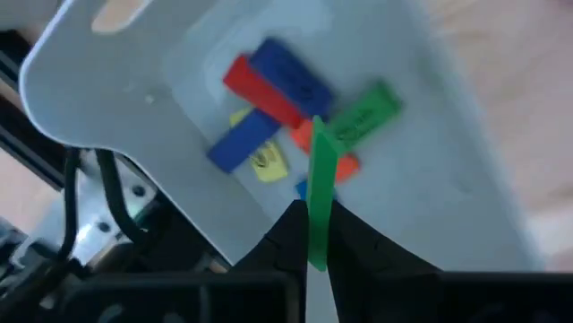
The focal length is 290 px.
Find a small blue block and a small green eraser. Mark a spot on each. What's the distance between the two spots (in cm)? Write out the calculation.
Small blue block: at (275, 63), depth ≈ 16.0 cm
Small green eraser: at (372, 110), depth ≈ 16.3 cm
Offset across the image ≈ 6.0 cm
Depth offset = 16.3 - 16.0 = 0.3 cm
Straight-line distance = √(offset across the image² + depth offset²) = √(6.0² + 0.3²) = 6.0 cm
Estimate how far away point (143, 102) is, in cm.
16.9
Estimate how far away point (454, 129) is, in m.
0.171
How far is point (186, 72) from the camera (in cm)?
18.1
